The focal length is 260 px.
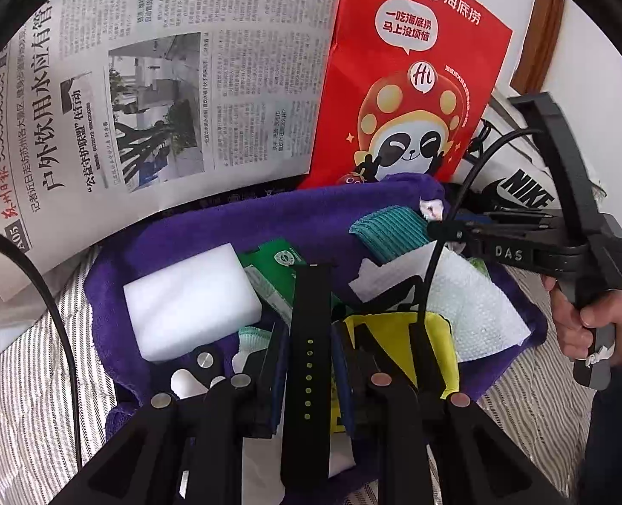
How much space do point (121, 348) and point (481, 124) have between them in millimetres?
438

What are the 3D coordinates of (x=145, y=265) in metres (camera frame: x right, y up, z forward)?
(-0.125, -0.009, 0.169)

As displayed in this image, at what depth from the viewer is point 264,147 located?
19.2 centimetres

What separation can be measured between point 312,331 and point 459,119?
294 mm

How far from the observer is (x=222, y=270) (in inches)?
6.28

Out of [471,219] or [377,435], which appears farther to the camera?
[471,219]

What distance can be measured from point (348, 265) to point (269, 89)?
0.509ft

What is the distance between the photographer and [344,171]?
24.6 cm

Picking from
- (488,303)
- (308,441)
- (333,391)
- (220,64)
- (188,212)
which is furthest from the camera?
(188,212)

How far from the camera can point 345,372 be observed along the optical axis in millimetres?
81

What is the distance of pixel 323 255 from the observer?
223mm

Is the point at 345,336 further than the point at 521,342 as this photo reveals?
No

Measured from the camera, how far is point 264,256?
0.682 ft

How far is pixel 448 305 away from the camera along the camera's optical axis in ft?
0.54

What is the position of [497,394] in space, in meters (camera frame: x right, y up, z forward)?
(0.167, -0.124, 0.162)

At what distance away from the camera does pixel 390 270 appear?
17.0 cm

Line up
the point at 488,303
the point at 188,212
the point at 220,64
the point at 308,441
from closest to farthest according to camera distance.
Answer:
the point at 308,441 → the point at 220,64 → the point at 488,303 → the point at 188,212

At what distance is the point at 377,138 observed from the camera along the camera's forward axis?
9.05 inches

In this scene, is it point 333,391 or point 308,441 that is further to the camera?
point 333,391

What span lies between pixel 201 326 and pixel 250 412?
85mm

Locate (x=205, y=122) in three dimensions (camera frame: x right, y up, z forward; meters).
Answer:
(-0.072, 0.091, 0.155)

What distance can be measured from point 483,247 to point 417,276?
1.95 inches

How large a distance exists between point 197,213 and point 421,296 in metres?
0.17
